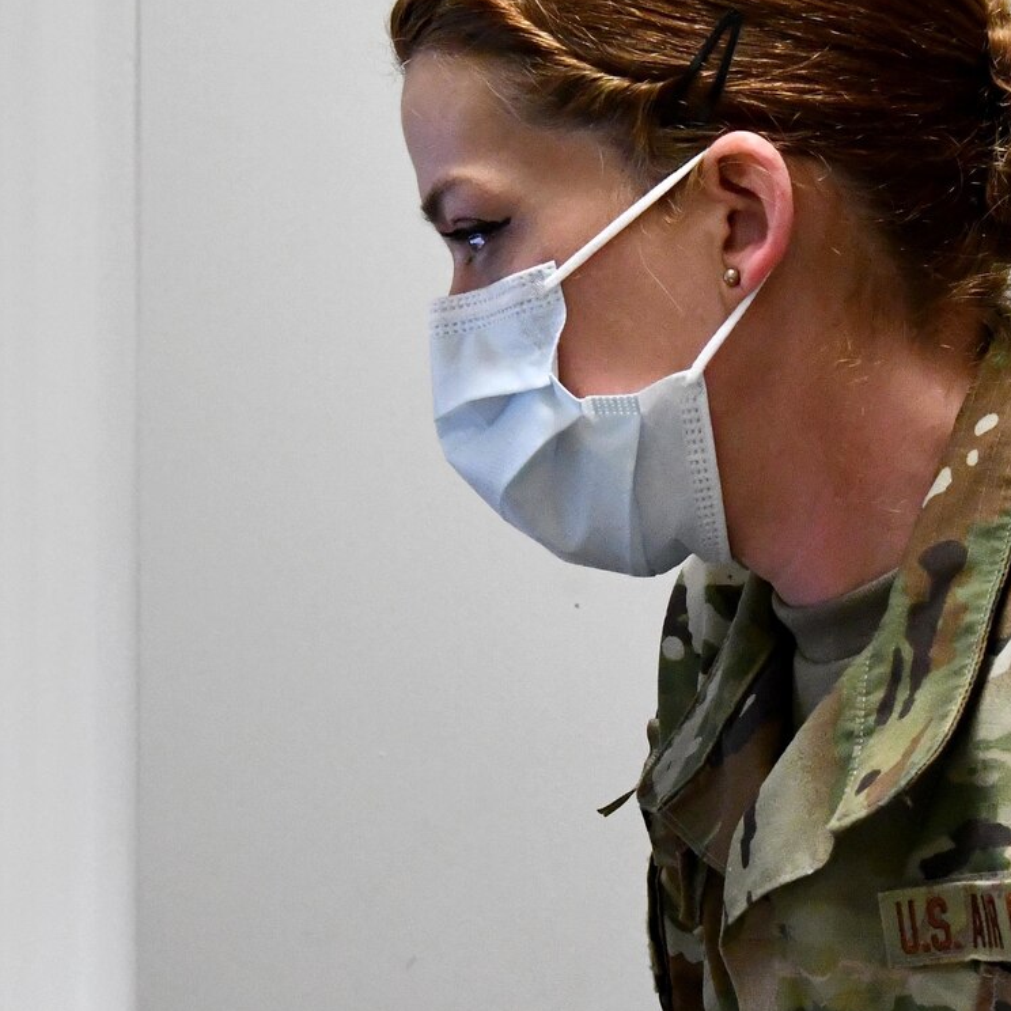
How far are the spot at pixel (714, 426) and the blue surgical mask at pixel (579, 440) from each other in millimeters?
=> Around 48 millimeters
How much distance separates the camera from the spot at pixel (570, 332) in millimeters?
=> Around 1211 millimeters
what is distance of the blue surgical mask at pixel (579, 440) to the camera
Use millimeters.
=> Around 1217 millimeters
